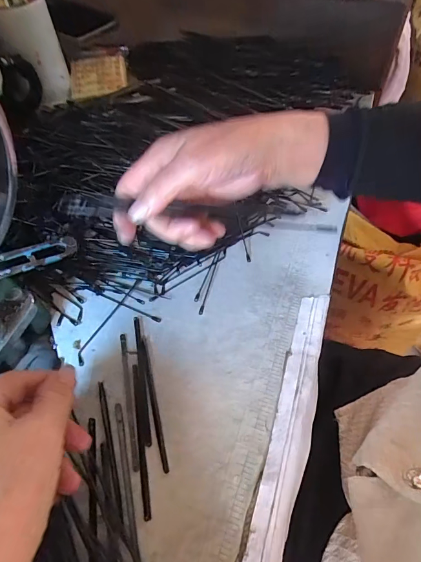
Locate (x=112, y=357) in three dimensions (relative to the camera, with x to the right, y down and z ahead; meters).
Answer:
(-0.076, 0.059, 0.281)

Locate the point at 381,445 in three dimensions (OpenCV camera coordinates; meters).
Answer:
(0.105, 0.100, 0.222)

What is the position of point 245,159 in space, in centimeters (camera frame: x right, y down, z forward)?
(2.4, -8.4, 25.1)

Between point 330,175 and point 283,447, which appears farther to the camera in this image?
point 330,175

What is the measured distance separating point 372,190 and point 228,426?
22.9cm

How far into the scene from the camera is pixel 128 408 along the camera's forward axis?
0.845ft

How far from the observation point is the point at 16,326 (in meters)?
0.262

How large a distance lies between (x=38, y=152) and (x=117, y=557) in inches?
12.62

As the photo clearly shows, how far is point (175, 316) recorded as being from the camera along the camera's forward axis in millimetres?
300

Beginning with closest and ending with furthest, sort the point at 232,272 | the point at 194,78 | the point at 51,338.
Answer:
the point at 51,338 → the point at 232,272 → the point at 194,78

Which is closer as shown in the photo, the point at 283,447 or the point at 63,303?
the point at 283,447

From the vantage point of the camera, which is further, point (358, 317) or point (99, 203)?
point (358, 317)

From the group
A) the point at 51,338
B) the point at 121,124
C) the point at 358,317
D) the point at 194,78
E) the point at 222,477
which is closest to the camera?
the point at 222,477

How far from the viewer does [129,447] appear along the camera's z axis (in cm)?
24.2

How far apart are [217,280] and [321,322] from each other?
0.093 m

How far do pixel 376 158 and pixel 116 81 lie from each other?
35.8 centimetres

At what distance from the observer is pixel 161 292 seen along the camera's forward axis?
1.031 ft

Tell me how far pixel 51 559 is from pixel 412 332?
71.5 cm

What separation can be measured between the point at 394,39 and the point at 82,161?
447mm

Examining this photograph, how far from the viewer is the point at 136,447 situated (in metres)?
0.242

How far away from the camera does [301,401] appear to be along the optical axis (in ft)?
0.833

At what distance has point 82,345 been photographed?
0.288 metres

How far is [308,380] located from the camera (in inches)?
10.42
